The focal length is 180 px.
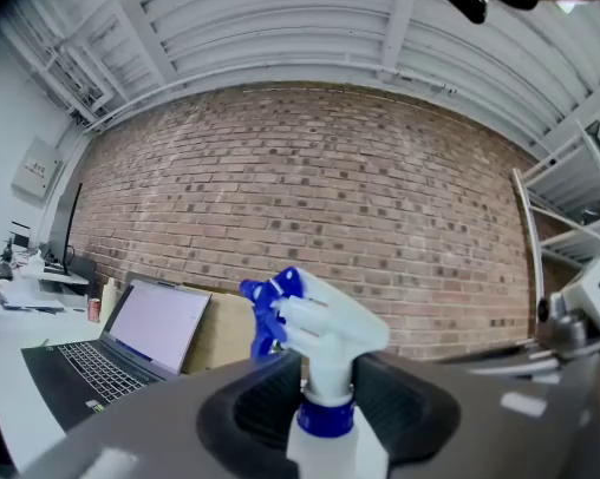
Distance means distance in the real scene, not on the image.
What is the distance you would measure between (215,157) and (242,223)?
46.3cm

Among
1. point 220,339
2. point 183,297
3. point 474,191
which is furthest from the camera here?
point 474,191

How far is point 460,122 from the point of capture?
93.9 centimetres

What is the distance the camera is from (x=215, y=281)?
693 mm

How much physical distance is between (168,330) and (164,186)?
33.76 inches

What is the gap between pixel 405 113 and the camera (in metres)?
0.952

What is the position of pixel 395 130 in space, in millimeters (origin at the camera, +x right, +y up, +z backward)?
(536, 662, -896)

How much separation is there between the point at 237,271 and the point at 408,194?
2.744 feet

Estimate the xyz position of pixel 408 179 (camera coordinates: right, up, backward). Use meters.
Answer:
(0.523, 0.310, -0.778)

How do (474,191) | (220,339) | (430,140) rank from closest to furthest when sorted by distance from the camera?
(220,339) → (474,191) → (430,140)

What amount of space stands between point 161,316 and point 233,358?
0.756 feet

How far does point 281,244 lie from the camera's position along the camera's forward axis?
71.9cm

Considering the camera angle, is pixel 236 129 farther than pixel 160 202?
Yes

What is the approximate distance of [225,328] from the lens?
0.425m

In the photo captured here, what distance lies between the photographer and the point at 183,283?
0.705 metres

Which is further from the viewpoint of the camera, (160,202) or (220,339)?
(160,202)

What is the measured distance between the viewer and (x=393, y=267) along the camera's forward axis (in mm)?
649

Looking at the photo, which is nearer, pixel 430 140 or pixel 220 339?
pixel 220 339

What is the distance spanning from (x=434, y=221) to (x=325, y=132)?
28.37 inches

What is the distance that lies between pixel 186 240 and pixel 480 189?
1597mm

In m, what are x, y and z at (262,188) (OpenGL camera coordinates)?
(-0.172, 0.237, -0.818)

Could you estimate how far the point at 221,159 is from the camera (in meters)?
0.906

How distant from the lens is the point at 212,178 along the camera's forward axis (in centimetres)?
87.0
